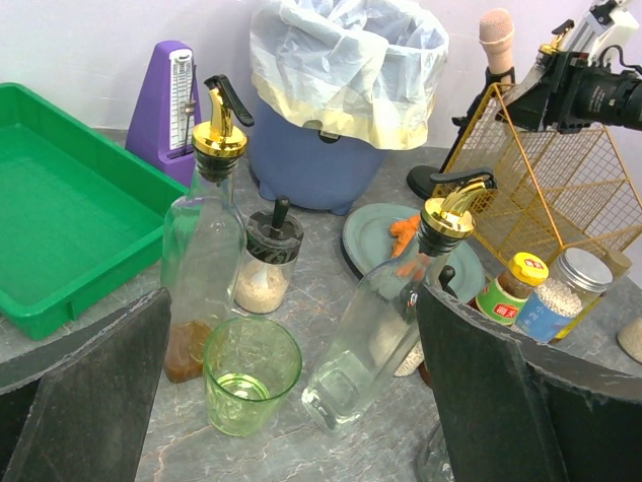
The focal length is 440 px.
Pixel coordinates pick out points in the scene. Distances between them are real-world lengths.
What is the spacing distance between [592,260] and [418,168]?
39.8 centimetres

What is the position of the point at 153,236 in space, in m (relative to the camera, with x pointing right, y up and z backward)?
(-0.183, 0.004, -0.469)

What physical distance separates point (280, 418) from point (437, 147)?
75.3 cm

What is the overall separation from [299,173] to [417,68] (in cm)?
20.5

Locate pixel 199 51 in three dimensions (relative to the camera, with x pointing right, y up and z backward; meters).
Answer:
(-0.192, 0.298, -0.674)

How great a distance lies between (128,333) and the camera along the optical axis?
107 mm

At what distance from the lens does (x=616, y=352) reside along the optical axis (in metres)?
0.648

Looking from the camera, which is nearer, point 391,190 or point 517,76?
point 391,190

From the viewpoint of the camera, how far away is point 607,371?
83mm

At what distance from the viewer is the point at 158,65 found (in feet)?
1.697

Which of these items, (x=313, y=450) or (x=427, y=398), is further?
(x=427, y=398)

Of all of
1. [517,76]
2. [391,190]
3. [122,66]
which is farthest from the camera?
[517,76]

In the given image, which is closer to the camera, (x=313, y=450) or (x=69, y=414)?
(x=69, y=414)

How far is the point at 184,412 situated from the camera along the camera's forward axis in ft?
1.319

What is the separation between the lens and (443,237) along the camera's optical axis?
11.13 inches

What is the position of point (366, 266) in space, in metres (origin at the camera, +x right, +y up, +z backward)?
(0.061, -0.035, -0.601)

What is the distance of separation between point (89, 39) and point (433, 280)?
599 mm

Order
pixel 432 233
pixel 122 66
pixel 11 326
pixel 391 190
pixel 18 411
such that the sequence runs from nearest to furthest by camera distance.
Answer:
1. pixel 18 411
2. pixel 432 233
3. pixel 11 326
4. pixel 122 66
5. pixel 391 190

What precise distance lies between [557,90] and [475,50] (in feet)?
1.147

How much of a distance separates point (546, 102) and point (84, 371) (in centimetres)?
63.4

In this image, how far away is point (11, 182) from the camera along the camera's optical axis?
545mm

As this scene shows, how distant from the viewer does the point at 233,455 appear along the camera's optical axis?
0.388m

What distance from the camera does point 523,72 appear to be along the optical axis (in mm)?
946
